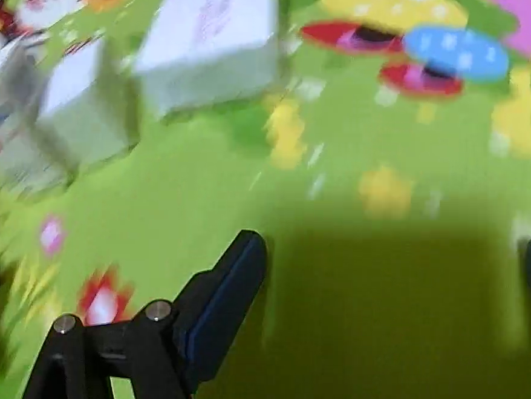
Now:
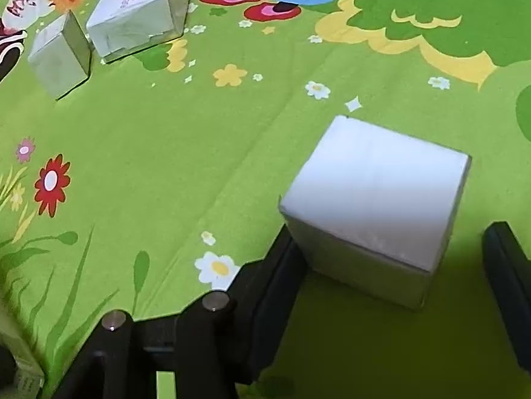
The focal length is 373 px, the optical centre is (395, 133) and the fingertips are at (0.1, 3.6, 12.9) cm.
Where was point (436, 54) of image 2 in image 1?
out of view
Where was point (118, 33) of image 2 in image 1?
[189, 82]
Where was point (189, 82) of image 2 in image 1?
[320, 191]
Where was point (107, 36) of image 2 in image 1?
[171, 85]
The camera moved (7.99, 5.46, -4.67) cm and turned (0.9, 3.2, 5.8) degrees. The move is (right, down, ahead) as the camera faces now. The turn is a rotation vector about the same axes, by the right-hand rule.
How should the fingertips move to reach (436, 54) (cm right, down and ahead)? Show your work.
In image 1: out of view, so can't triangulate
Depth by eye: about 18.9 cm
Right of the camera = (x - centre x) * depth / focal length = (436 - 395) * 18.9 / 373 = 2.1 cm
Down from the camera = (y - centre y) * depth / focal length = (54 - 133) * 18.9 / 373 = -4.0 cm
Offset = (right, down, depth) - fingertips = (2.1, -4.0, 18.9) - (0.1, 3.6, 12.9) = (2.0, -7.6, 6.0) cm
Is that point where the fingertips would close? no
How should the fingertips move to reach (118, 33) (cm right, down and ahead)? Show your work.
In image 1: (189, 82)
Lens distortion: too large to triangulate
Depth by eye: about 18.6 cm
Right of the camera: about -18.0 cm
Down from the camera: about -6.5 cm
Offset = (right, down, depth) - fingertips = (-18.0, -6.5, 18.6) - (0.1, 3.6, 12.9) = (-18.1, -10.1, 5.7) cm
Is that point where the fingertips would close? no
